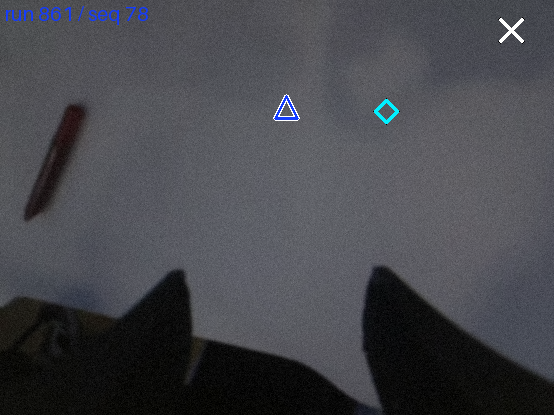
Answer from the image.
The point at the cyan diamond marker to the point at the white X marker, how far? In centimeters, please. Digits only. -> 7
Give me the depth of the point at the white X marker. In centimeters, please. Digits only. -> 20
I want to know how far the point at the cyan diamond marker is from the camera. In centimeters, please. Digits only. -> 24
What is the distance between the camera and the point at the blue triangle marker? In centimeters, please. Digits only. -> 26
